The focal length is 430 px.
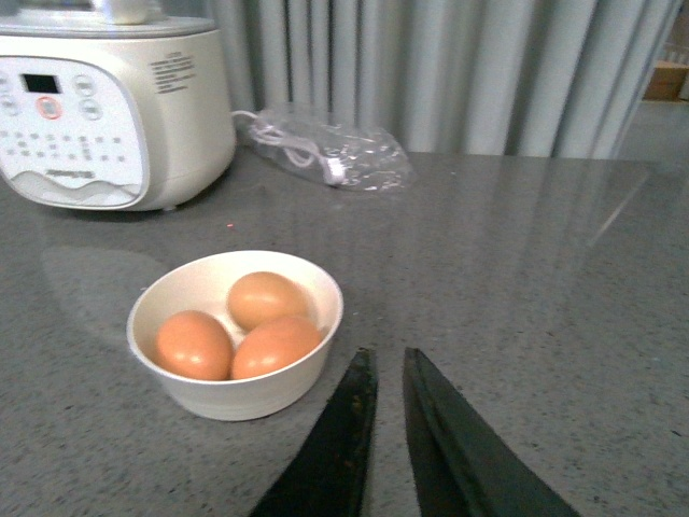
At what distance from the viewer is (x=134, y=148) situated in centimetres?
37.0

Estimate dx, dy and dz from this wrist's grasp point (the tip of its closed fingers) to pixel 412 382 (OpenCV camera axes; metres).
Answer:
(0.006, 0.001, -0.015)

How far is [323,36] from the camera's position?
564 millimetres

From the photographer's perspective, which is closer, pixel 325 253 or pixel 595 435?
pixel 595 435

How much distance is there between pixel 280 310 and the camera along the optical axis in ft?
0.85

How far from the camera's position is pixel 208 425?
23.1cm

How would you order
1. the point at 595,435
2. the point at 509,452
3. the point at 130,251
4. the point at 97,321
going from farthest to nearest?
the point at 130,251 > the point at 97,321 > the point at 595,435 > the point at 509,452

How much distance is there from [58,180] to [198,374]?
0.941ft

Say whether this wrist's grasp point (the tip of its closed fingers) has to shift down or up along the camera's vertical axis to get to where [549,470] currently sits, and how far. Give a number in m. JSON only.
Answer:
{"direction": "down", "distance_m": 0.082}

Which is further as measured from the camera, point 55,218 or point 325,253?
point 55,218

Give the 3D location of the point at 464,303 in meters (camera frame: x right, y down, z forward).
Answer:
(0.092, 0.030, 0.332)

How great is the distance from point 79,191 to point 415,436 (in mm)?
414

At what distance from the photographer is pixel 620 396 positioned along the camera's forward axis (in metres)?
0.26

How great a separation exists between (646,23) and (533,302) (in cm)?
44.9

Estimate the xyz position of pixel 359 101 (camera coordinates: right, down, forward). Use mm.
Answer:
(20, -234, 616)

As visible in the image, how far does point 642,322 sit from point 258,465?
0.29 meters

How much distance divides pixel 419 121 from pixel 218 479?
55.7cm

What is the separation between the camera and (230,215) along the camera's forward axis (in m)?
0.44

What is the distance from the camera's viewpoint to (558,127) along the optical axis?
633 mm

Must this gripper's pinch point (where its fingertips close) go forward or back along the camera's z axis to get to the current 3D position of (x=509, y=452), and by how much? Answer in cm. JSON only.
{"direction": "back", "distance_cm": 3.3}

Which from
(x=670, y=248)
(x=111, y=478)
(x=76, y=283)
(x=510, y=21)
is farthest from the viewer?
(x=510, y=21)

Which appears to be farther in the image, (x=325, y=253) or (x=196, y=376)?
(x=325, y=253)

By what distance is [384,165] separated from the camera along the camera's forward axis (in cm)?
50.9

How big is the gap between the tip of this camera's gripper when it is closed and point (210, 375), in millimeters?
147

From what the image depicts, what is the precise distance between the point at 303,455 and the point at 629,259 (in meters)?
0.43

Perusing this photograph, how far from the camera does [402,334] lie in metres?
0.30

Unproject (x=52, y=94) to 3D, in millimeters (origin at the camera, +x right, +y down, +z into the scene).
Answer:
(-240, -139, 348)
